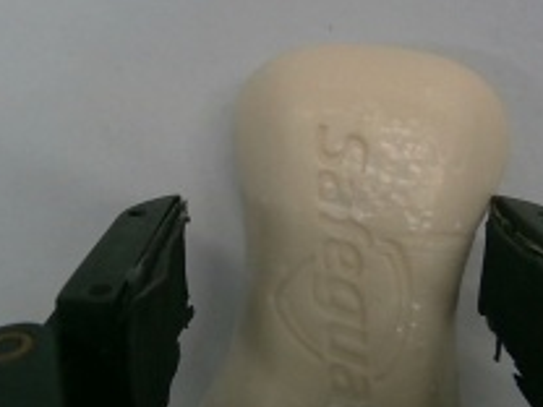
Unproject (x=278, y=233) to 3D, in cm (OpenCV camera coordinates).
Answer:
(0.1, 0.4, 8.1)

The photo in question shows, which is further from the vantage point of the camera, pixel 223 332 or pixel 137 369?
pixel 223 332

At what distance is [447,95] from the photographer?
8.1cm

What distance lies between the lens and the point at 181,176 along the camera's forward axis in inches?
4.97

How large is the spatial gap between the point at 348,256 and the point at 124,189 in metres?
0.066

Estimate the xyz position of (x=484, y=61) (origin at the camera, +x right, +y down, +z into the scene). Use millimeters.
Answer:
(46, -31, 121)

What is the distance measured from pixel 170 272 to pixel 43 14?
80mm

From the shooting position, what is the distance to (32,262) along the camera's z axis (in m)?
0.129

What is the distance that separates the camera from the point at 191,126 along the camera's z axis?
0.126 metres

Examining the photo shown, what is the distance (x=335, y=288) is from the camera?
0.078 m

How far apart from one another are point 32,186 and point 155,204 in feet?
0.161

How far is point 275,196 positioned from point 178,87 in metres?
0.057

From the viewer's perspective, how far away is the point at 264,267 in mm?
81

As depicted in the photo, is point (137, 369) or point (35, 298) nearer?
point (137, 369)

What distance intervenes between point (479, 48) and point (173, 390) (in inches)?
3.97

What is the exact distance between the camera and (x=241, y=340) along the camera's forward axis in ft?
0.276

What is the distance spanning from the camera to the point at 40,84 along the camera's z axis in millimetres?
130

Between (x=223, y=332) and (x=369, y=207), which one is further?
(x=223, y=332)

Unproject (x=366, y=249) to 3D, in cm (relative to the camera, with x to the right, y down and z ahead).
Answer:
(1.3, 0.6, 7.8)

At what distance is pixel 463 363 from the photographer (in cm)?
11.8
